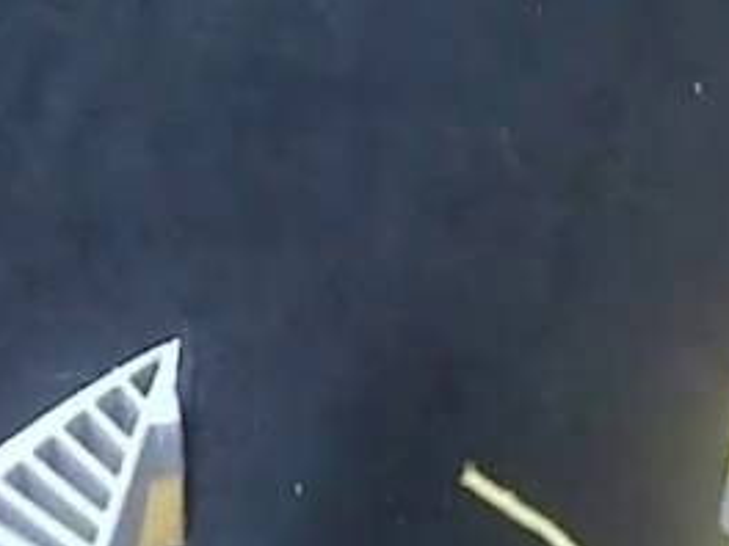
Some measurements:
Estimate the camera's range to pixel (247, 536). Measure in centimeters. Pixel (247, 536) appears at a camera distance of 15.9 cm.
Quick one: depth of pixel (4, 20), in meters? The range from the camera to pixel (4, 20) is 0.174 m.
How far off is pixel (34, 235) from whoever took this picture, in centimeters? From where the picture was taken, pixel (34, 235) is about 16.7 cm away.
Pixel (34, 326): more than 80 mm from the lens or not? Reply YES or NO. YES.
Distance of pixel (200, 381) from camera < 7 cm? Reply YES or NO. NO.
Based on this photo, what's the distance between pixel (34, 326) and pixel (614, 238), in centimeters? Between pixel (34, 326) and pixel (614, 238), the distance is 7.7 cm.
